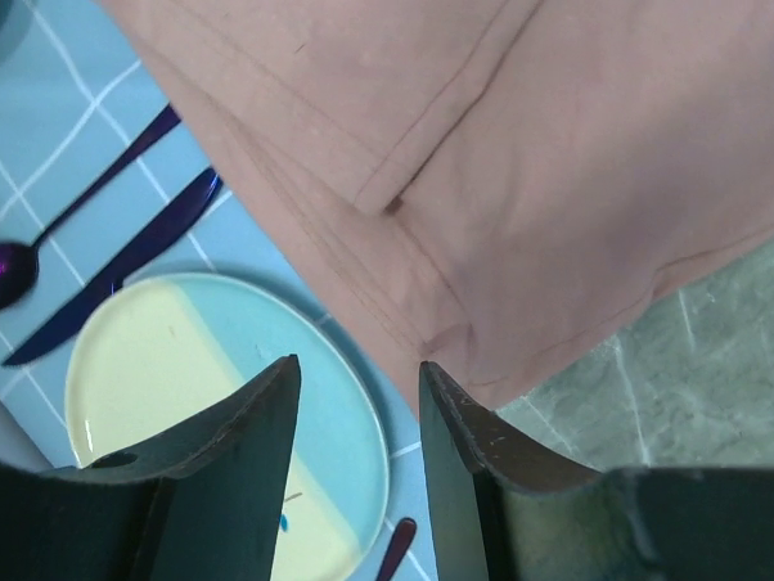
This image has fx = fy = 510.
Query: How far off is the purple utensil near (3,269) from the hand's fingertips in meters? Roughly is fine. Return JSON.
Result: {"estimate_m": 0.26}
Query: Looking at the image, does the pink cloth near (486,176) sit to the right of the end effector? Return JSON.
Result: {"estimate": true}
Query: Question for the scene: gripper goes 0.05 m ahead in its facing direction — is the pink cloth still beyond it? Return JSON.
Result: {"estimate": true}
